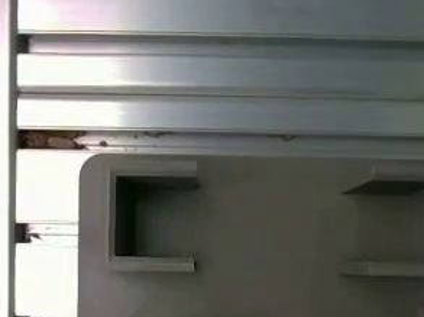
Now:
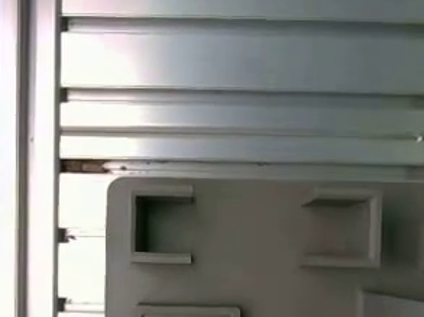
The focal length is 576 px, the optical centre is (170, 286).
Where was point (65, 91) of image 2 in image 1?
[24, 40]
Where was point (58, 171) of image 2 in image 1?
[15, 147]
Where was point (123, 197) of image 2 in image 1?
[100, 182]
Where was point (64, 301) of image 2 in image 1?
out of view
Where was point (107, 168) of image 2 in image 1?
[81, 143]
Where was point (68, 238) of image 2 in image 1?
[30, 236]
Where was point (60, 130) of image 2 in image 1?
[17, 92]
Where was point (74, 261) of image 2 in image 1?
[38, 266]
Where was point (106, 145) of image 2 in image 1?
[78, 112]
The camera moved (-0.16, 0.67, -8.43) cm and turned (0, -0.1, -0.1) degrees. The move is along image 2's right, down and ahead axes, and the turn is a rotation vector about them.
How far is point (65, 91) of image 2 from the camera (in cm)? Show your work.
Match in image 1: (24, 40)
Lens distortion: small
Without the rotation = (24, 40) rotated by (0, 0.1, 0.1) degrees = (25, 40)
Parallax in y = 40 - 91 = -51 px
Pixels from centre = 40 - 286 = -246 px
Depth = (focal length * move down - pixels from centre * move ahead) / parallax = (576 * 0.67 - (-246) * (-8.43)) / (-51) = (385.92 - 2073.78) / (-51) = -1687.86 / (-51) = 33.1 cm
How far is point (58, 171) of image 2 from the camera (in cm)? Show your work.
Match in image 1: (15, 147)
Lens distortion: small
Without the rotation = (15, 147) rotated by (0, 0.1, 0.1) degrees = (16, 147)
Parallax in x = 16 - 58 = -42 px
Pixels from centre = 16 - 170 = -154 px
Depth = (focal length * move right - pixels from centre * move ahead) / parallax = (576 * (-0.16) - (-154) * (-8.43)) / (-42) = (-92.16 - 1298.22) / (-42) = -1390.38 / (-42) = 33.1 cm
